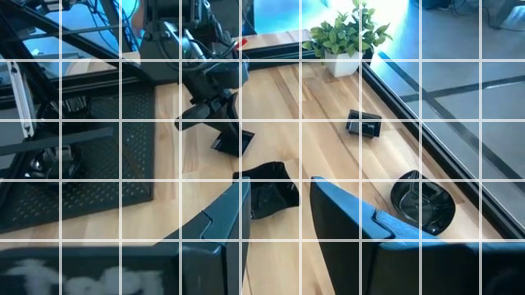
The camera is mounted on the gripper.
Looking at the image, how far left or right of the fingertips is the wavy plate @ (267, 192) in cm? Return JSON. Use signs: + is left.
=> {"left_cm": 0.2}
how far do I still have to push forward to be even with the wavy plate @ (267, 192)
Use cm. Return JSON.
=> {"result_cm": 27.8}
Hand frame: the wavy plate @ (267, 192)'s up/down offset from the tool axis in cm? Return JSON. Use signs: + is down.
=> {"down_cm": 16.5}
